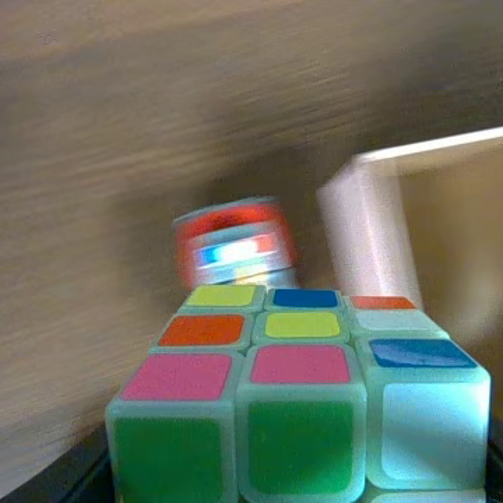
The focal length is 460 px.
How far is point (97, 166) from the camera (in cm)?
30.8
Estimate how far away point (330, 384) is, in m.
0.07
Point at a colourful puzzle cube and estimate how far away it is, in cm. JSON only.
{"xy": [299, 391], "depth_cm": 6.5}
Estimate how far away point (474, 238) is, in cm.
34.7
